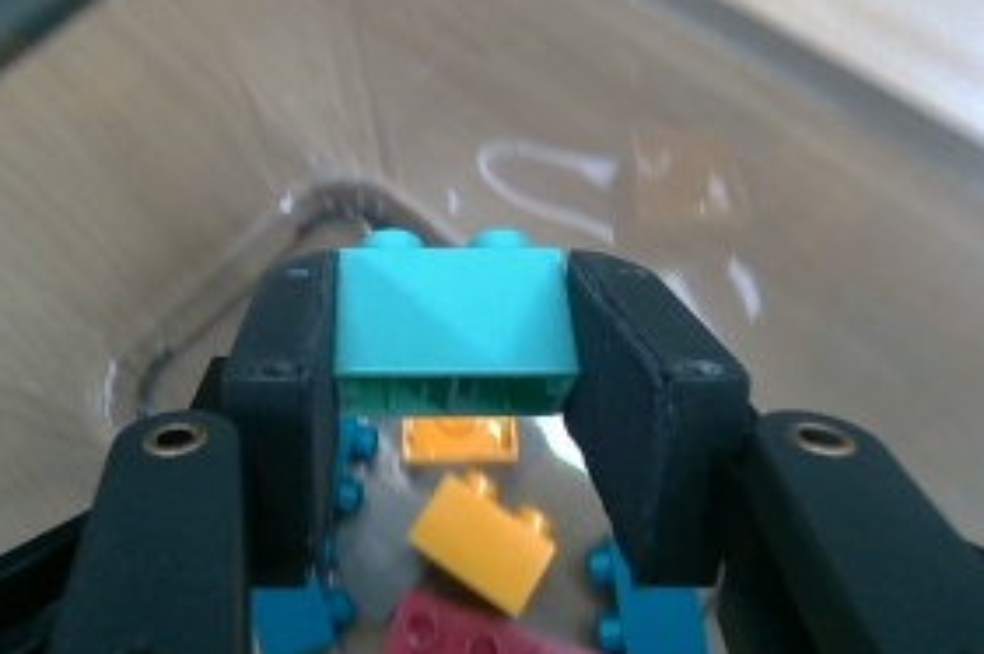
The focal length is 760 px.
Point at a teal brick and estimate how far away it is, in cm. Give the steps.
Pixel: (456, 320)
Edges: (455, 250), (455, 414)
Size in the image = 414 - 250 = 164 px
Real size ~ 2.3 cm
Distance = focal length * real size / size in the image = 760 * 2.3 / 164 = 10.7 cm
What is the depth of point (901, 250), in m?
0.236
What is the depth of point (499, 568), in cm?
18.1
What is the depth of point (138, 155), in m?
0.290
